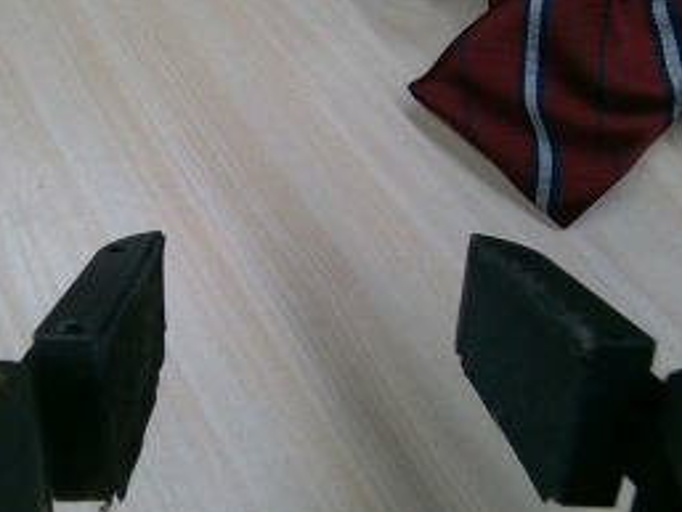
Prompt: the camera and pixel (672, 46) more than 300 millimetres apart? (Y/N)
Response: N.

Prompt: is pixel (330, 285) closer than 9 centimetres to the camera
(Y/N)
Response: N.

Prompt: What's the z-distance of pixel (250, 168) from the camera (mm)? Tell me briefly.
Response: The distance from the camera to pixel (250, 168) is 180 millimetres.

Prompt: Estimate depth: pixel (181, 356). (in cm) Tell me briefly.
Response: The distance between the lens and pixel (181, 356) is 16.8 centimetres.

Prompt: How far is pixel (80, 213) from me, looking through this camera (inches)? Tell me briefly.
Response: Measured from the camera, pixel (80, 213) is 7.0 inches away.

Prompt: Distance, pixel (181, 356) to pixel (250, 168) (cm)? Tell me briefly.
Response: The direct distance between pixel (181, 356) and pixel (250, 168) works out to 6.2 centimetres.

